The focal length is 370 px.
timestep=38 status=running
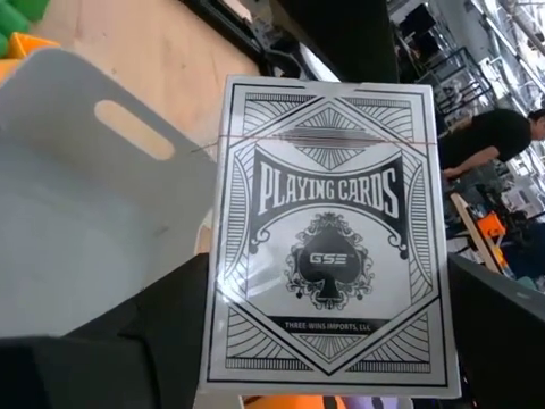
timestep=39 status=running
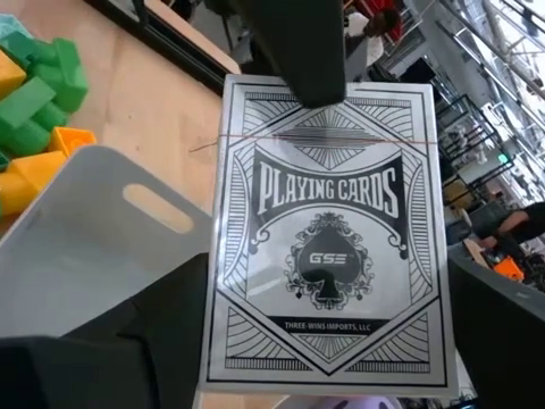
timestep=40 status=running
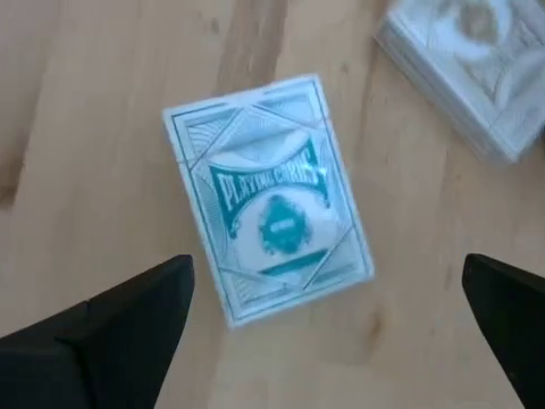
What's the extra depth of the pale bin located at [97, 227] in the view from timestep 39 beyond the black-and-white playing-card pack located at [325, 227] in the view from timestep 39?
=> 192 mm
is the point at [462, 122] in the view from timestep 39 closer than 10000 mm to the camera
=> yep
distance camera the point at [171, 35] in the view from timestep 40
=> 162 mm
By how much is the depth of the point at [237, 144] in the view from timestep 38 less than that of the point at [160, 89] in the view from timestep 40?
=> 57 mm
